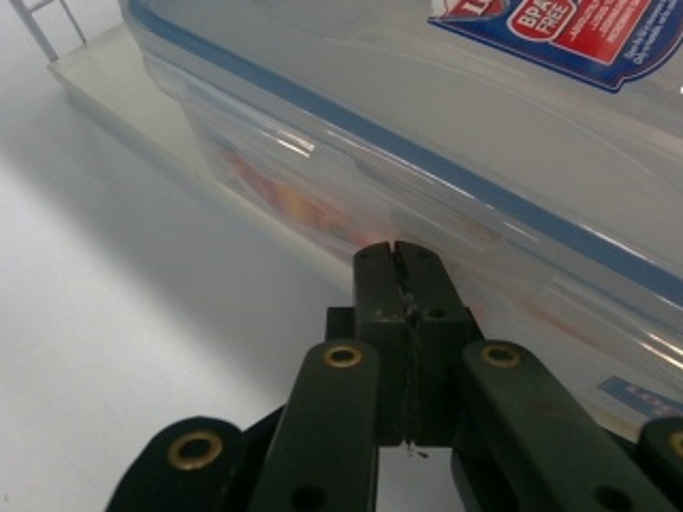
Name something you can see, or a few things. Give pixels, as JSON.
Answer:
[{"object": "clear plastic container", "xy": [585, 201]}]

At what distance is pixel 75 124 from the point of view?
20.8 cm

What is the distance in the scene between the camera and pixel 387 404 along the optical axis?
0.257ft

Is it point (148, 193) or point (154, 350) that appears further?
point (148, 193)

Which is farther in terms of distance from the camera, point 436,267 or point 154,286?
point 154,286

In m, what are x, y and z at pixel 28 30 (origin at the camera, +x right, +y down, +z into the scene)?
(-0.160, -0.116, 0.240)

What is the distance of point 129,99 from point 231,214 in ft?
0.243

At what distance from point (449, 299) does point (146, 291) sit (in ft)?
0.406

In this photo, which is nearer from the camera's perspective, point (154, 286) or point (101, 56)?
point (154, 286)

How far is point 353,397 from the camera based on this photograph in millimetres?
63

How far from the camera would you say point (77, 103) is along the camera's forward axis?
0.703 feet

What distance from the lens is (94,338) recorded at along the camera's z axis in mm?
160

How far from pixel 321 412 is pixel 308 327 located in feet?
0.327

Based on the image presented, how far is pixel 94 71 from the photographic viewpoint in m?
0.215

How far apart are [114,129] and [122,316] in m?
0.092

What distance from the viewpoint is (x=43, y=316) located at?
6.46 inches

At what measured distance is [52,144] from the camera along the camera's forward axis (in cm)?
20.3

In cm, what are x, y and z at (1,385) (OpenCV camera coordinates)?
(-11.1, 4.2, 15.3)
